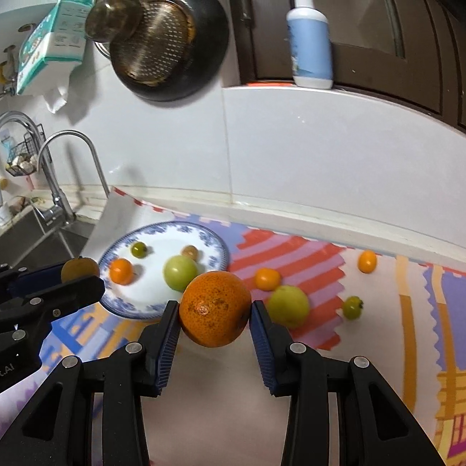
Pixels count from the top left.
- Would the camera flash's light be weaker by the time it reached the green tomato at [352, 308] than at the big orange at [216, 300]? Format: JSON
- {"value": "yes"}
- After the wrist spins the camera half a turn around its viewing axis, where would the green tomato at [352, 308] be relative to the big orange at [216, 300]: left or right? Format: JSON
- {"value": "left"}
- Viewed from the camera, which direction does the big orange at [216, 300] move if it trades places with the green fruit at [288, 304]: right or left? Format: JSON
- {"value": "right"}
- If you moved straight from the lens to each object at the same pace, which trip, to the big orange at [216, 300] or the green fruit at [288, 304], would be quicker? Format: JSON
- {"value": "the big orange"}
